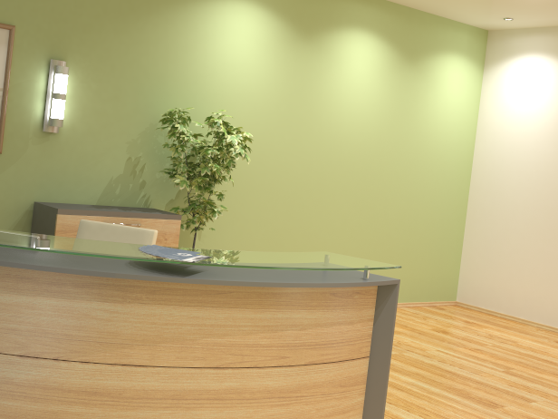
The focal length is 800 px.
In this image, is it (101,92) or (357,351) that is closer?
(357,351)

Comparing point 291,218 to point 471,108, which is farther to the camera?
point 471,108

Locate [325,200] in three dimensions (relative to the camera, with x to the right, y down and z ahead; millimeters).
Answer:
(483, -92, 8400)

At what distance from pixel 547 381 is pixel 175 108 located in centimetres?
386

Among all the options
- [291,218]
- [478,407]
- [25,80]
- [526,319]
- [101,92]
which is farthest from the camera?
[526,319]

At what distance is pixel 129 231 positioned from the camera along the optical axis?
4664 millimetres

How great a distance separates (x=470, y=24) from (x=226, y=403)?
7.46 m

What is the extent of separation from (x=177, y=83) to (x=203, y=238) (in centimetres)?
145

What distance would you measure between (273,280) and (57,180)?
3.83 metres

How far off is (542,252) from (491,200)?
88 cm

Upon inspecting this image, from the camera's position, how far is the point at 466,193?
9.87 meters

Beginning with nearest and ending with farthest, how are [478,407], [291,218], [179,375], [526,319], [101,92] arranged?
[179,375] → [478,407] → [101,92] → [291,218] → [526,319]

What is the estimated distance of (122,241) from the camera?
15.3ft

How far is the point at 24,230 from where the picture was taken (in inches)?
250

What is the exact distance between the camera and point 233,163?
6.87 meters

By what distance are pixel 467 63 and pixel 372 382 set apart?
673 centimetres

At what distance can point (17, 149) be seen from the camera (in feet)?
20.4

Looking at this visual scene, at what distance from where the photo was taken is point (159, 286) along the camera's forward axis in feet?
9.74

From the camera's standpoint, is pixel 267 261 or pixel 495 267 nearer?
pixel 267 261

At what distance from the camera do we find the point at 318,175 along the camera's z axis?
8288 millimetres

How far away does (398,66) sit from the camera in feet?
29.0

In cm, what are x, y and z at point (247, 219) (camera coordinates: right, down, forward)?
(-30, 10, 777)

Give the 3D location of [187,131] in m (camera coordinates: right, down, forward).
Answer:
(-0.77, -0.65, 6.73)
